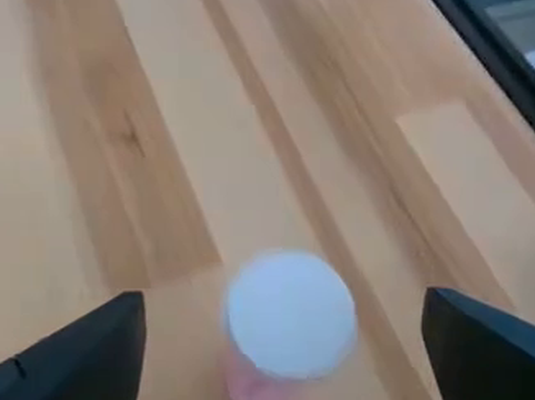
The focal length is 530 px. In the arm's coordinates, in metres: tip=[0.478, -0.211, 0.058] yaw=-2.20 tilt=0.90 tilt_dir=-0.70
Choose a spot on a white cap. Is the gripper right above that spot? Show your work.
White cap: at (289, 304)
Spot straight below the gripper: (284, 313)
Offset right in the picture ≈ 0.001 m
Offset up in the picture ≈ 0.002 m
Picture right, in the arm's axes = (cos(yaw), sin(yaw)) = (cos(-2.20), sin(-2.20)) = (-0.589, -0.808)
Picture up, in the arm's axes = (-sin(yaw), cos(yaw)) = (0.808, -0.589)
Move = offset right × picture right + offset up × picture up = 0.001 × (-0.589, -0.808) + 0.002 × (0.808, -0.589) = (0.001, -0.002) m
New position = tip + move = (0.478, -0.211) + (0.001, -0.002) = (0.479, -0.213) m
Length of the move = √(0.001² + (-0.002)²) = 0.002 m
Lined up (within 0.02 m)? 0.002 < 0.02, so yes
